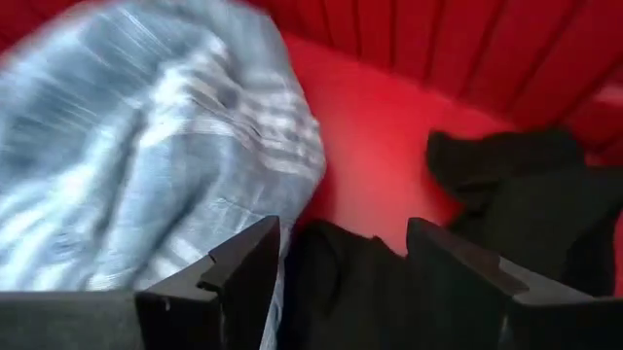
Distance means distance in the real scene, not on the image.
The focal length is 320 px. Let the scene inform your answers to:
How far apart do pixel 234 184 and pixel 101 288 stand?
0.094m

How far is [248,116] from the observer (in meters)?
0.213

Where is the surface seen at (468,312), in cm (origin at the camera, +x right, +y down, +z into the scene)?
(3.6, 3.1, 7.2)

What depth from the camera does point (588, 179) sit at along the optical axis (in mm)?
187

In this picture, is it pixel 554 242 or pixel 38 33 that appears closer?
pixel 554 242

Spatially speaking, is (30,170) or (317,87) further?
(317,87)

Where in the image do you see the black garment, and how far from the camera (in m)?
[526, 210], 0.186 m

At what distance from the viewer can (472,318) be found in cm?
7.0

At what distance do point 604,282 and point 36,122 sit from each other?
0.354 metres

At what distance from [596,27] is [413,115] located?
0.128 m

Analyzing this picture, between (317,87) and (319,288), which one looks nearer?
(319,288)

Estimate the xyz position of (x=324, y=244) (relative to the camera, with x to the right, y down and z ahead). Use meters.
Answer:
(0.008, 0.044, 0.205)

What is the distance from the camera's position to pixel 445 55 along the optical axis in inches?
9.10

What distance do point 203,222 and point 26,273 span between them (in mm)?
101

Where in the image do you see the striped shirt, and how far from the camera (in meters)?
(145, 146), 0.184 meters

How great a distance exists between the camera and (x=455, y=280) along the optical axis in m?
0.077

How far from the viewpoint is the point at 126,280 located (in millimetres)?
180

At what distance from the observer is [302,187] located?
0.674ft

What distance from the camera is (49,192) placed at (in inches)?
7.74
